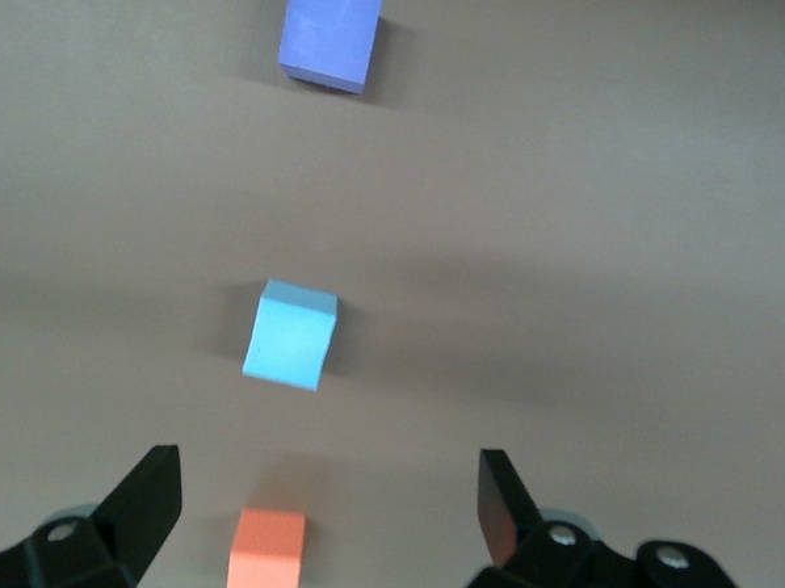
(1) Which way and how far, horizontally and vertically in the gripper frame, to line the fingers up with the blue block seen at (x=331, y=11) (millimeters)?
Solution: left by 12 mm; up by 213 mm
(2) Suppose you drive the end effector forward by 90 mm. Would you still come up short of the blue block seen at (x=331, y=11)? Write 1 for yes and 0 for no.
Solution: 1
